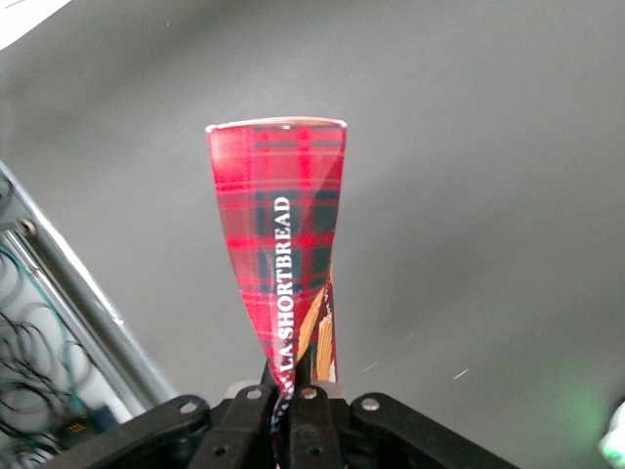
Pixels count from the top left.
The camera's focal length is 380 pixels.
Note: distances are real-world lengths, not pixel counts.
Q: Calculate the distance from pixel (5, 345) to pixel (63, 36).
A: About 141.2 centimeters
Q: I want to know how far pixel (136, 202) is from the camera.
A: About 57.2 centimeters
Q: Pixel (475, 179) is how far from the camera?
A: About 55.3 centimeters
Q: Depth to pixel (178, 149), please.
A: About 55.4 centimeters
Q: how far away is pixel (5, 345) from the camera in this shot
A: About 143.7 centimeters
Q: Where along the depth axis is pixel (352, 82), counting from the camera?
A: About 52.9 centimeters
